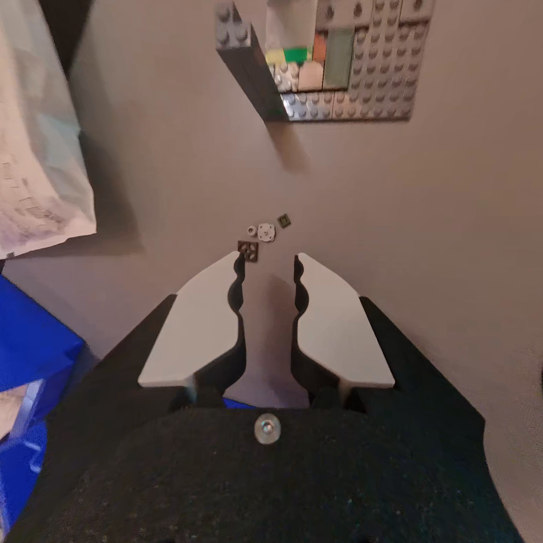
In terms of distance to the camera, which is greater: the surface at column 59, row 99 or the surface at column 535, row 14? The surface at column 59, row 99
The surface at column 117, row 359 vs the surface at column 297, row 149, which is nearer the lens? The surface at column 117, row 359
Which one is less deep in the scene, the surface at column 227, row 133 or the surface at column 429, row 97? The surface at column 429, row 97
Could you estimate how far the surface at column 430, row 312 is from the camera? 16.7 cm
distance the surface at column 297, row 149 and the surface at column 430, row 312 15.4 cm
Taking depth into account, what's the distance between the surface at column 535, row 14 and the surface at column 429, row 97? 5.8 cm
